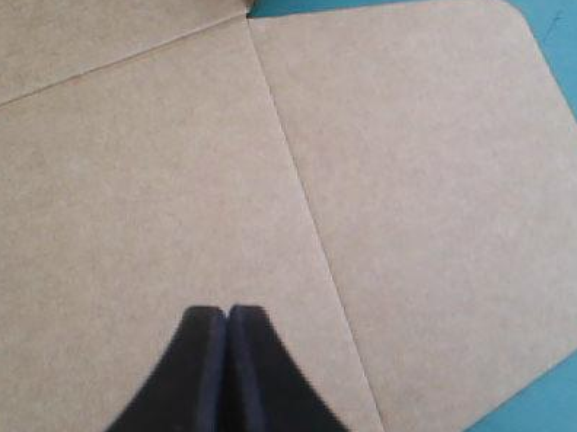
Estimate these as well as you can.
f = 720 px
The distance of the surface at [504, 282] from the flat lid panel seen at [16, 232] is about 7 in.
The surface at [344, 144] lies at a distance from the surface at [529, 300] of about 3 in.
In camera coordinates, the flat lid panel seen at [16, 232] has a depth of 11 in.
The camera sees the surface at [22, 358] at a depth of 11 in.
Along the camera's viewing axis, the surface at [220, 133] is 11 in out.
